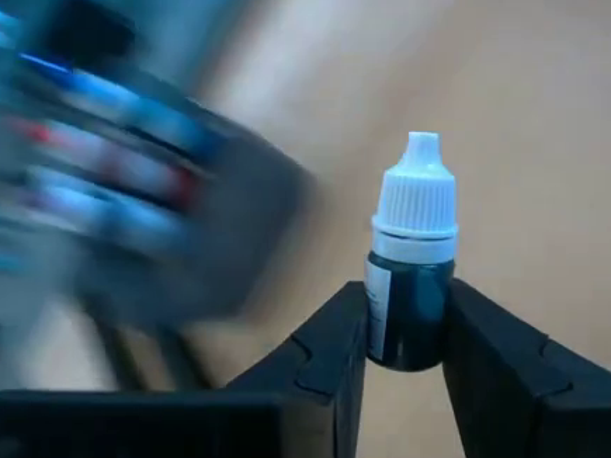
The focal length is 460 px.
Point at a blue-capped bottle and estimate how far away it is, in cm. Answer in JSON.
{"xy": [415, 219], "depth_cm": 8.7}
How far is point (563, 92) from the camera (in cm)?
23.2
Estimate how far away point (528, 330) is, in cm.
7.6
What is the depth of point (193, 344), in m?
0.343
